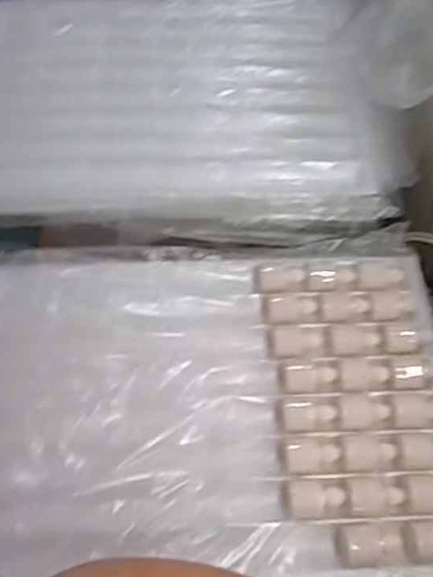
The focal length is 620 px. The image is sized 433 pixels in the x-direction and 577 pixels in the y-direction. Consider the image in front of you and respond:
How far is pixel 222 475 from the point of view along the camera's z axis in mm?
545

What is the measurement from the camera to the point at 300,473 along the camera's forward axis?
542 millimetres

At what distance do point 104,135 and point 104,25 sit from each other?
178 mm

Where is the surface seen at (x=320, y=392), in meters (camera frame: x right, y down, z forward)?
(0.096, 0.095, 0.578)

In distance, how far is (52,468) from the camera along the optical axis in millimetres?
539

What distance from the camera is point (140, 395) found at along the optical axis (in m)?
0.575

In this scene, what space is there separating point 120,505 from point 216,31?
57.1cm

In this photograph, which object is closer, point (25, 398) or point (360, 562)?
point (360, 562)

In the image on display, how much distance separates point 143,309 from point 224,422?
0.137m

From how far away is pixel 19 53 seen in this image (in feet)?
2.368

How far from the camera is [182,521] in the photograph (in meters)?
0.517

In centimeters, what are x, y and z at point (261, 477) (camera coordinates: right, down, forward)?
(3.9, 16.5, 55.6)

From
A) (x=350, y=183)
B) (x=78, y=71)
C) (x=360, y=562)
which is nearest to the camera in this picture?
(x=360, y=562)

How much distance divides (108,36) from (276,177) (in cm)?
29.9

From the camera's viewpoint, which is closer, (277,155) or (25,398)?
(25,398)

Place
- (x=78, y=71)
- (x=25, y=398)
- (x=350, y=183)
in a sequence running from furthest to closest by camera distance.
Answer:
(x=78, y=71) → (x=350, y=183) → (x=25, y=398)

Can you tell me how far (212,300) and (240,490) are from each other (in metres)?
0.185

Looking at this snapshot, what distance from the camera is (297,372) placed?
576 mm

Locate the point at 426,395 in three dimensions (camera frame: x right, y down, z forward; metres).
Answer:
(0.192, 0.098, 0.577)

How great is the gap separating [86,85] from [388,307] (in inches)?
16.39

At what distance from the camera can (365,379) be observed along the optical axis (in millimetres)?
591

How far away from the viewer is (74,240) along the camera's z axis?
717 millimetres
